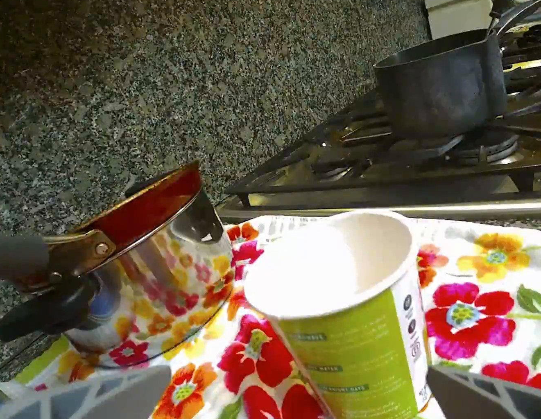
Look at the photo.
Point 313,261 closer than 10cm to the lens? Write 1 for yes and 0 for no.
0
Give me the range from the camera to point 456,330.
About 22.9cm
Distance, point 202,215 to point 474,190?
About 25.6cm
